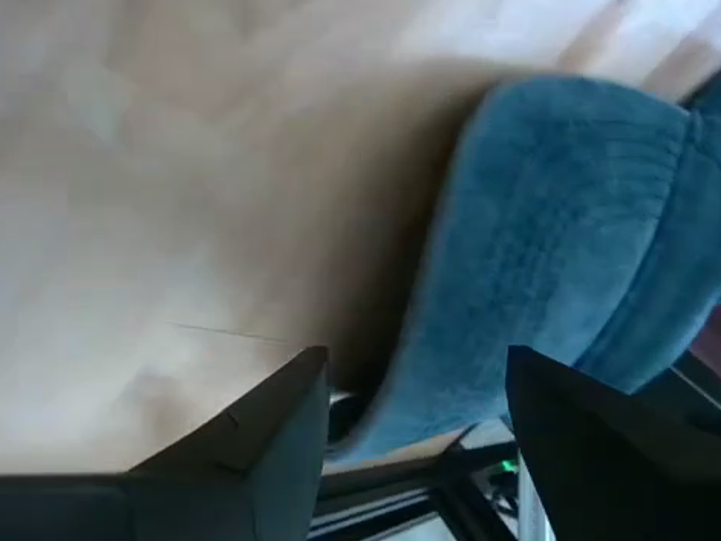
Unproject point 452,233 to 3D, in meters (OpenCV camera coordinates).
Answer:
(0.021, -0.008, 0.114)

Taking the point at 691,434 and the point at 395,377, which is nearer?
the point at 691,434

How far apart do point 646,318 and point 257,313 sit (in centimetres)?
12.5

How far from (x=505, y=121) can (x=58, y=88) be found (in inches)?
3.47

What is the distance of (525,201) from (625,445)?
0.238 ft

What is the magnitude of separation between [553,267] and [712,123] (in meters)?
0.080

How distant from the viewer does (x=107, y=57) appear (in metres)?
0.072

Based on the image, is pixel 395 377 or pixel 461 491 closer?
pixel 395 377

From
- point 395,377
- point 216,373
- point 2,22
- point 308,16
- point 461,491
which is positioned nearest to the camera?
point 2,22

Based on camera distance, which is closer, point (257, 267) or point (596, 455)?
point (596, 455)

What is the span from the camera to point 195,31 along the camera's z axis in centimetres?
7.6

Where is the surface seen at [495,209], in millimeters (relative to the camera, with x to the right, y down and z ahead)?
(32, -15, 119)

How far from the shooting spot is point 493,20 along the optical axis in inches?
4.23

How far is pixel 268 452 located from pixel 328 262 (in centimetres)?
7.8

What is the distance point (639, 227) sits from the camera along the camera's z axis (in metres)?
0.147

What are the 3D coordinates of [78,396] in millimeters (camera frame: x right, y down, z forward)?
(-69, 31, 120)

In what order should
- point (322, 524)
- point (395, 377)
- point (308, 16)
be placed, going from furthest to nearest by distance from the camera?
point (322, 524) > point (395, 377) > point (308, 16)

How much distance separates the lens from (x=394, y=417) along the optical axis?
0.412ft

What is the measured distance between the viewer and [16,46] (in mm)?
65

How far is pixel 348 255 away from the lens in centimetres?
14.0

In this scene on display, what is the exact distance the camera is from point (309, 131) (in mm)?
102

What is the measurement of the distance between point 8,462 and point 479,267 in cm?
12.7

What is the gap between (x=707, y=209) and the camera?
0.154 meters
